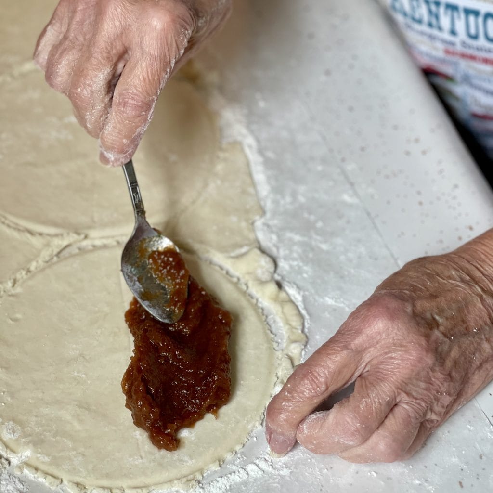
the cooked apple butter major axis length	3.7 inches
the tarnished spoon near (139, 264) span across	1.2 inches
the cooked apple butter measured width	1.8 inches
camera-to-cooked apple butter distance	17.6 inches
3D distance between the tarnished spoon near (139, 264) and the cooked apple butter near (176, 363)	2.4 inches
